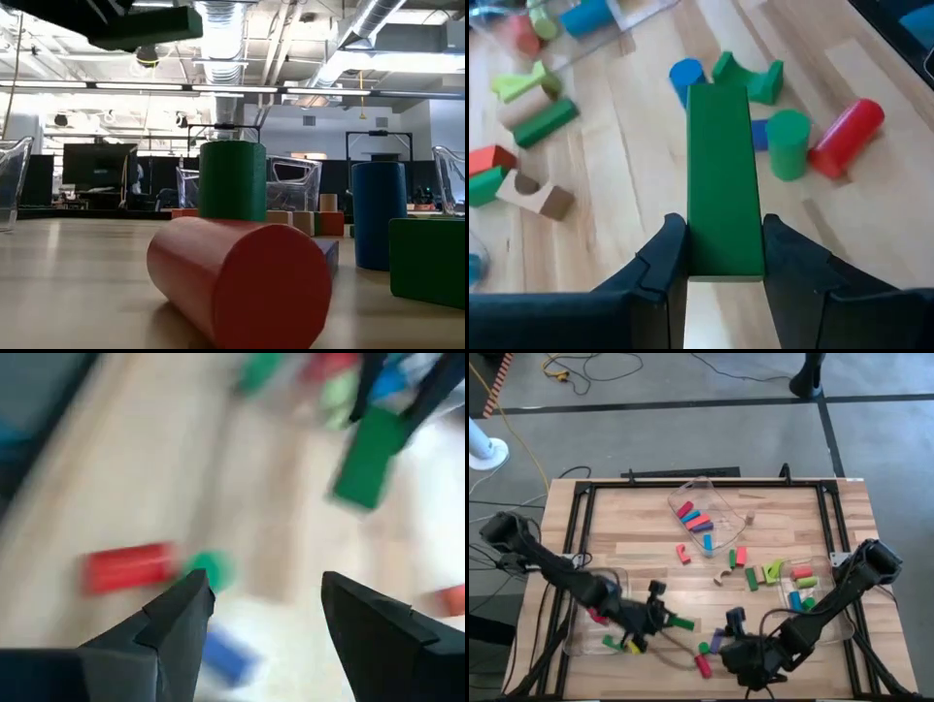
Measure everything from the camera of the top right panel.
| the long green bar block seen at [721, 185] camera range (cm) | 10.6 |
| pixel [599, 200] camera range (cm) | 29.8 |
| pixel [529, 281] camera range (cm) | 27.7 |
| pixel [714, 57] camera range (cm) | 34.3 |
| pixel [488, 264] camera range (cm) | 29.4 |
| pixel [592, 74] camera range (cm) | 38.0 |
